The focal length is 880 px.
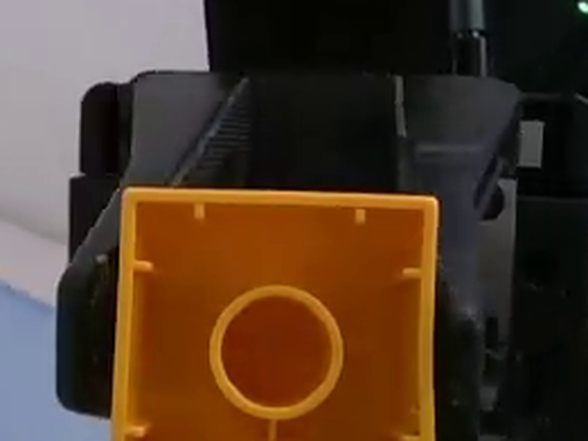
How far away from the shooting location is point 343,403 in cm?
9.0

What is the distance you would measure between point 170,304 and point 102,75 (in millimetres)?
811

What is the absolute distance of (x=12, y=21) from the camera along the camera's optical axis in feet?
2.805

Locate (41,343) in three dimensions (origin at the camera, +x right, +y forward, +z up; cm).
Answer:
(-21.3, 73.0, -10.3)

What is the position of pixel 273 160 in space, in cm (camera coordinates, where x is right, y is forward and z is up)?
(-0.4, 15.3, 1.0)

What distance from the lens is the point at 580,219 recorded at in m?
0.178

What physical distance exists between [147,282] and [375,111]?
7.6 cm

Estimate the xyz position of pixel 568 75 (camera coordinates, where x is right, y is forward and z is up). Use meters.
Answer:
(0.076, 0.247, 0.040)

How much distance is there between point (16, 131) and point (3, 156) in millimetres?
31

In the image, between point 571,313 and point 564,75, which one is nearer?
point 571,313

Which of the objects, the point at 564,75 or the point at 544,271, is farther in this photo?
the point at 564,75

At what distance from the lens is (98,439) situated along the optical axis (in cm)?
64.1

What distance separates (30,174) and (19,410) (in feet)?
1.122

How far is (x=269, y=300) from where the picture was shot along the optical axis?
0.292 ft

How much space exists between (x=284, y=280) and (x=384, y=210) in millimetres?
12

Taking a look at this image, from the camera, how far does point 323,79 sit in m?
0.158

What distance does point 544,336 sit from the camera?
18.0 cm

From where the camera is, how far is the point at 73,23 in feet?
2.802

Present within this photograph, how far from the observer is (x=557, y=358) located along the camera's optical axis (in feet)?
0.600
